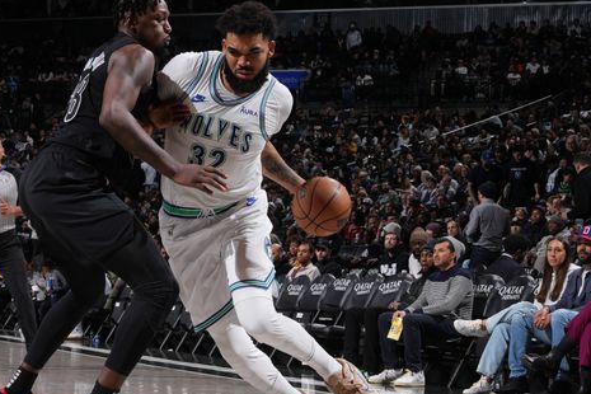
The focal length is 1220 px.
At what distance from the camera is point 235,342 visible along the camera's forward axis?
5.42 metres

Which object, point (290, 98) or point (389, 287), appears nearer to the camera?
point (290, 98)

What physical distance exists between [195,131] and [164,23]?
482 millimetres

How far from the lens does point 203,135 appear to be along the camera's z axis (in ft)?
17.3

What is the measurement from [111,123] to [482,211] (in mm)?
9374

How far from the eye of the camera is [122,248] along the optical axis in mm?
4898

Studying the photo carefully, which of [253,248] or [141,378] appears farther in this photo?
[141,378]

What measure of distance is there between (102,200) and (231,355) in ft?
3.24

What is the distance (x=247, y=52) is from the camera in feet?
17.3

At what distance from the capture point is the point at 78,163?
4.98 metres

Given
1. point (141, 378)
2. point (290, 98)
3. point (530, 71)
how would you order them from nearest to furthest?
point (290, 98) → point (141, 378) → point (530, 71)

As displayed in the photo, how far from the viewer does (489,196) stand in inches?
554

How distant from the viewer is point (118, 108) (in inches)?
185

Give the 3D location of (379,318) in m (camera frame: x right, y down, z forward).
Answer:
(0.72, 1.04, 10.47)

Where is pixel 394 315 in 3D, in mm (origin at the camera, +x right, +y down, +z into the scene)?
(814, 978, 10083)

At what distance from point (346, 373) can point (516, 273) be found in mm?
5177

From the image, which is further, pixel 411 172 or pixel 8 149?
pixel 8 149

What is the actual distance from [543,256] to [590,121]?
11.2 m

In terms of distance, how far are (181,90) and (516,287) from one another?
17.4ft

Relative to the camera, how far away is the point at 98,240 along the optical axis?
16.1 feet

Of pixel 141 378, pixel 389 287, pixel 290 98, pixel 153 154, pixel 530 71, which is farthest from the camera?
pixel 530 71

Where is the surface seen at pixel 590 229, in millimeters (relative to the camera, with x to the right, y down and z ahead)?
(2088, 232, 8811)

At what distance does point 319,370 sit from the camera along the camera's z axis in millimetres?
5416
